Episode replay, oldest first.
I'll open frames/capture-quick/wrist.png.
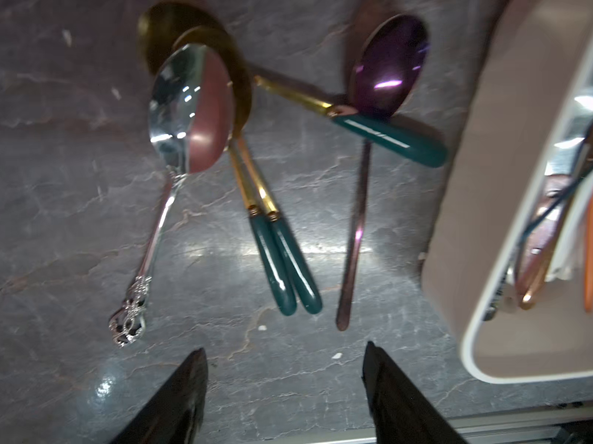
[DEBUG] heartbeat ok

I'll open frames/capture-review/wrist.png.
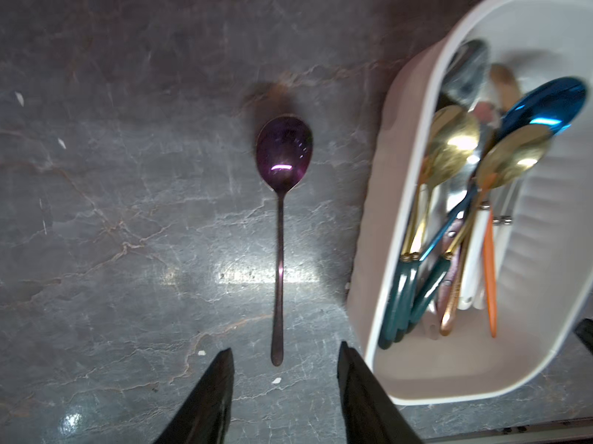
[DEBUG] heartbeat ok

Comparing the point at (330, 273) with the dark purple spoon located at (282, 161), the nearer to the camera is the dark purple spoon located at (282, 161).
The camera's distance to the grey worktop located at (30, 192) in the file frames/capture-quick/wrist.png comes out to 6 inches.
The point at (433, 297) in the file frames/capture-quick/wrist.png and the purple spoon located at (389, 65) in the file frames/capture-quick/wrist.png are 6 inches apart.
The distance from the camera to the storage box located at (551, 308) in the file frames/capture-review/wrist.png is 8 inches.
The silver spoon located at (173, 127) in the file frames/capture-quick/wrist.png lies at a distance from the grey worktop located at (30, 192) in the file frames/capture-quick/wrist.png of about 4 inches.
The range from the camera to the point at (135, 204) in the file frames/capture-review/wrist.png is 7 inches.
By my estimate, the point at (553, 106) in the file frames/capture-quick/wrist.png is 4 inches from the camera.
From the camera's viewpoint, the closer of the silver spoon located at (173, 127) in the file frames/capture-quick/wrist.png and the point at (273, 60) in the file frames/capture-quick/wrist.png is the silver spoon located at (173, 127) in the file frames/capture-quick/wrist.png.
